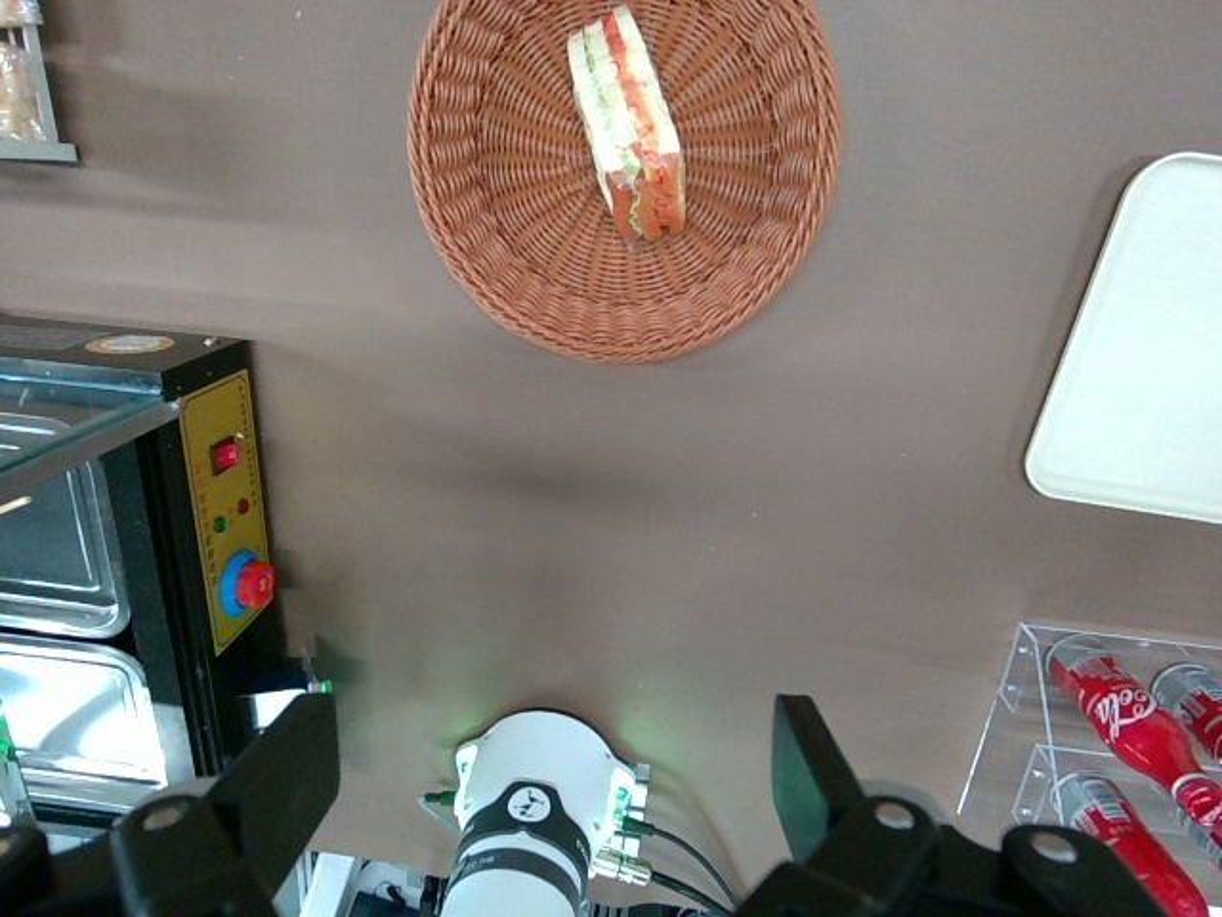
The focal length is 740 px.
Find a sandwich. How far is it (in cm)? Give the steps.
Position in the image: (625, 119)
Opposite edges: (589, 137), (670, 114)
Apparent span = √((670 - 589)² + (137 - 114)²) = 84 px
Real span ≈ 5.2 cm
Distance = focal length · real span / apparent span = 740 · 5.2 / 84 = 45.8 cm
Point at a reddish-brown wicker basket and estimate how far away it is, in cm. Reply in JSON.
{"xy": [495, 230], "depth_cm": 56.1}
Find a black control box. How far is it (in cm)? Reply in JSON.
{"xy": [212, 497], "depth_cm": 59.6}
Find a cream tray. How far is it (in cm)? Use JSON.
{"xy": [1146, 365], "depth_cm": 57.1}
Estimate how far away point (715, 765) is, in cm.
76.1
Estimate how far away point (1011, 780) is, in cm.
73.2
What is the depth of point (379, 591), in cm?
72.0
